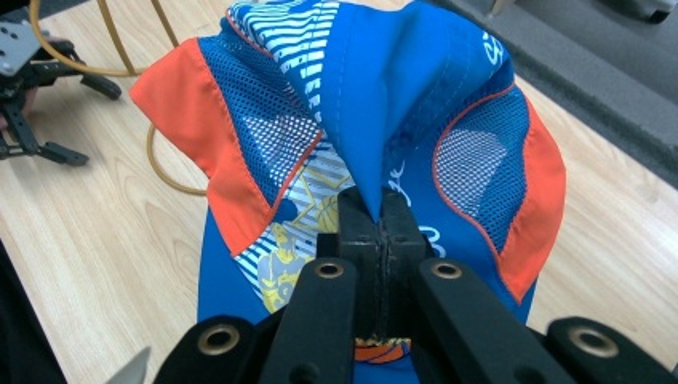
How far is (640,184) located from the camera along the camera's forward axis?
1.295 feet

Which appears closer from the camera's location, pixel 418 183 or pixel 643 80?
pixel 418 183

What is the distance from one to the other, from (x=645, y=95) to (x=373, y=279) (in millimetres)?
1650

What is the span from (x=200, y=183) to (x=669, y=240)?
1.652ft

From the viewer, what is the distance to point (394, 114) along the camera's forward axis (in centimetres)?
12.1

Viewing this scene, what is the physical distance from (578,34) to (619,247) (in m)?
1.411

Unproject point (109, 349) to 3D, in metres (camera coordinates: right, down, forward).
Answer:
(-0.199, 0.138, 0.300)

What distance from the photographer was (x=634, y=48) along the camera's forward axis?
1.361 m

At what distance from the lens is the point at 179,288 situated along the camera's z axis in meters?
0.326

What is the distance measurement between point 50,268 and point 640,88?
5.680ft

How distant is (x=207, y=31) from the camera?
19.05 inches

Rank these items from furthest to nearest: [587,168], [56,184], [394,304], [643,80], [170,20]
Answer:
1. [643,80]
2. [170,20]
3. [587,168]
4. [56,184]
5. [394,304]

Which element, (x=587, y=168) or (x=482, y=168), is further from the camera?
(x=587, y=168)

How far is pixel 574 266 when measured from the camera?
0.350m

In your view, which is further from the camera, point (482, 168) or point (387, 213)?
point (482, 168)

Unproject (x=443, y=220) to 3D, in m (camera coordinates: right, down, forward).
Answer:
(0.042, 0.011, 0.140)

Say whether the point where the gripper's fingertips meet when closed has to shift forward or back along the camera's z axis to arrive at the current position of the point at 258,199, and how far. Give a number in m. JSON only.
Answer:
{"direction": "forward", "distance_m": 0.037}

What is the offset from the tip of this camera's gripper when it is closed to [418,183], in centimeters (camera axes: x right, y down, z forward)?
(2.5, -1.0, 3.4)

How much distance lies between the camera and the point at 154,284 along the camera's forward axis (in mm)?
327

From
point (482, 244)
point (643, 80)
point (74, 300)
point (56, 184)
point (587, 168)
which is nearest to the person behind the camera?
point (482, 244)

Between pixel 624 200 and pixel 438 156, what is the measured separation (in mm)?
365

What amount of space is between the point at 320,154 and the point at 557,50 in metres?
1.578

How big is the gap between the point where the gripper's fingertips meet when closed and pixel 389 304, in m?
0.037

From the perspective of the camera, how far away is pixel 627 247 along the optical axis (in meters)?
0.361

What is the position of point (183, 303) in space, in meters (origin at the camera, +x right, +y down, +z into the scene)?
(-0.144, 0.103, 0.320)

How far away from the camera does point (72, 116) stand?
41.2 centimetres

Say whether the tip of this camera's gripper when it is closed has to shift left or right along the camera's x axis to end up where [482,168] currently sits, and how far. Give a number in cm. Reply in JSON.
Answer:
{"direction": "right", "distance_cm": 5.2}
